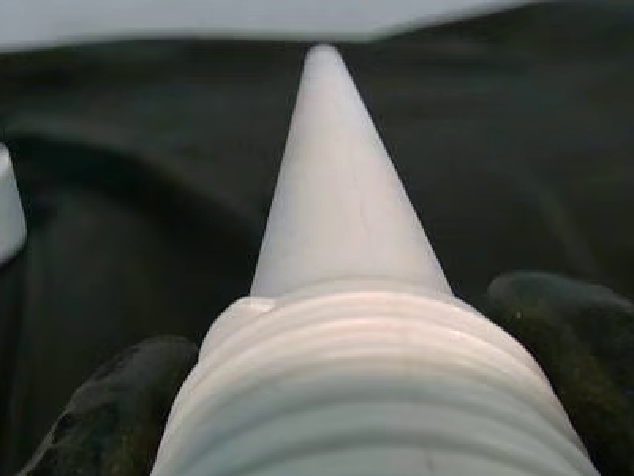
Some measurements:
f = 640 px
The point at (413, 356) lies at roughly 62 millimeters from the camera.
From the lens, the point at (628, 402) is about 63 millimeters away.
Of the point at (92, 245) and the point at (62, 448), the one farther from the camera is the point at (92, 245).
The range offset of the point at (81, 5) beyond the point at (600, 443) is 359 millimeters.
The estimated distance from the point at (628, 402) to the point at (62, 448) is 56 millimeters.
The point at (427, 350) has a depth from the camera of 62 millimeters.
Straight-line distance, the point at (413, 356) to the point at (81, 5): 430 millimeters.
